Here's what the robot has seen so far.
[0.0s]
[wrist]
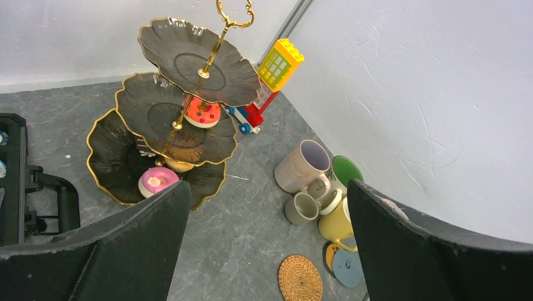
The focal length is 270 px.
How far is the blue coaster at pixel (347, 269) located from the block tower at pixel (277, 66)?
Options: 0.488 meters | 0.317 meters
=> 0.488 meters
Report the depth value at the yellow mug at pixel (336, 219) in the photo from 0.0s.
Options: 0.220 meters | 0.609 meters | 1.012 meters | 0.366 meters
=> 0.609 meters
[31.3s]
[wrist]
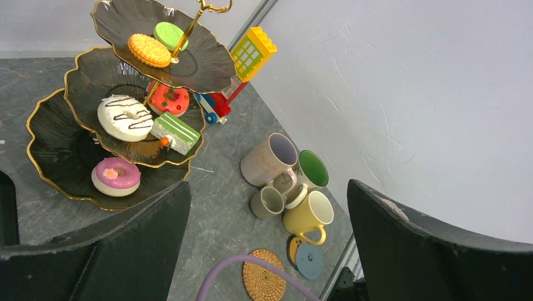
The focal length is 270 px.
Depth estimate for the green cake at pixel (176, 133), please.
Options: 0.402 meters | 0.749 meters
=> 0.402 meters
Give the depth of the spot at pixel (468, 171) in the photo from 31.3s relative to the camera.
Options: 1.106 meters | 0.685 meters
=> 0.685 meters
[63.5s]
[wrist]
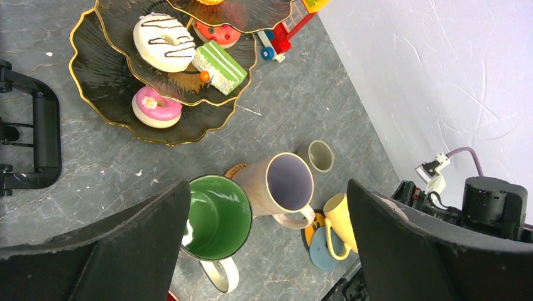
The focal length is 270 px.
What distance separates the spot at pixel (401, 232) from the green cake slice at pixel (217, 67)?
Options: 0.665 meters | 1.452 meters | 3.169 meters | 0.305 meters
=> 0.305 meters
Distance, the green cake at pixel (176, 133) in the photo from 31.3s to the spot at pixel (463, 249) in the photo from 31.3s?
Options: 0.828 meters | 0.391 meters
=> 0.391 meters
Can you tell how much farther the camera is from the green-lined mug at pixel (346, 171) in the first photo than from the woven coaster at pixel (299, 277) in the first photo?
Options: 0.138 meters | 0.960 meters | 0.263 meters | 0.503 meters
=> 0.138 meters
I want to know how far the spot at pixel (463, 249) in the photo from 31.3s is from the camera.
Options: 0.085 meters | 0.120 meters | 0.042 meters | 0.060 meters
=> 0.060 meters
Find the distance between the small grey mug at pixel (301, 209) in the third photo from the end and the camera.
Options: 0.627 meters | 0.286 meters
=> 0.627 meters
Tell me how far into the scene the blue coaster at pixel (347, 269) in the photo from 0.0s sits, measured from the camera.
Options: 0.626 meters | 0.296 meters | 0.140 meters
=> 0.626 meters
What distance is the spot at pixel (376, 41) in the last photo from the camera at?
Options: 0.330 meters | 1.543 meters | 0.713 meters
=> 0.713 meters
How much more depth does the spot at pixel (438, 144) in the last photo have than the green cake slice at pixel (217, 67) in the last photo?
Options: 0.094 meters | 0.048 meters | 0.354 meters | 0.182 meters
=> 0.354 meters
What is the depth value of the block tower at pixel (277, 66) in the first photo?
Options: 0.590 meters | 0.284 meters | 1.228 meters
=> 0.590 meters
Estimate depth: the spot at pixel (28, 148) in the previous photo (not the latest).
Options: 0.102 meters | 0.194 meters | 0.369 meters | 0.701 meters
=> 0.369 meters
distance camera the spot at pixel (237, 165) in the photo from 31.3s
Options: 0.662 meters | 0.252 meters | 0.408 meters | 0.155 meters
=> 0.662 meters
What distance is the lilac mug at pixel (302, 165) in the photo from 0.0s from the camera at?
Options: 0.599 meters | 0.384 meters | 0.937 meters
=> 0.599 meters
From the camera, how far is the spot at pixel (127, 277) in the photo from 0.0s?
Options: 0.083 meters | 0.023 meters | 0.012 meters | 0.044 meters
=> 0.083 meters
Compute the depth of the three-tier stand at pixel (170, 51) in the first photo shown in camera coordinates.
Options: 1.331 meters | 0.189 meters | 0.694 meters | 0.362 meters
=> 0.362 meters
